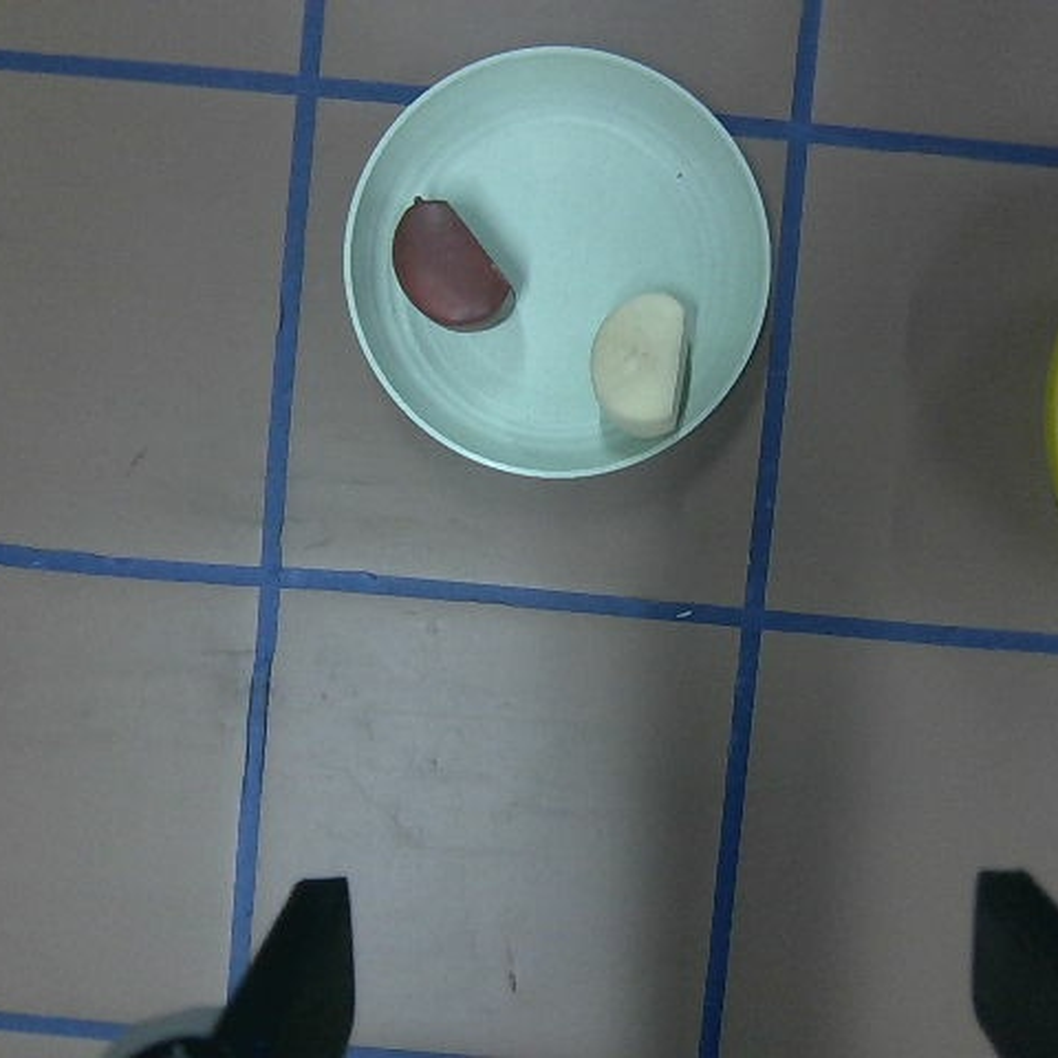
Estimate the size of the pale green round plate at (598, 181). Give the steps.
Physical size ≈ 19.5 cm
Opposite edges: (556, 47), (556, 477)
Size in the image = 477 − 47 = 430 px
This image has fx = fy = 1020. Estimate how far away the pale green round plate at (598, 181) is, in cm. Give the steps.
Distance from the camera = focal length × physical size ÷ size in the image = 1020 × 19.5 ÷ 430 = 46.3 cm
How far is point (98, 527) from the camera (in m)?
0.49
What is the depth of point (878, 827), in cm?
50.0
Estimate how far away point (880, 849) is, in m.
0.50
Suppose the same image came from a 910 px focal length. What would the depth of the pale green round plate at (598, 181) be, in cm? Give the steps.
Distance from the camera = focal length × physical size ÷ size in the image = 910 × 19.5 ÷ 430 = 41.3 cm
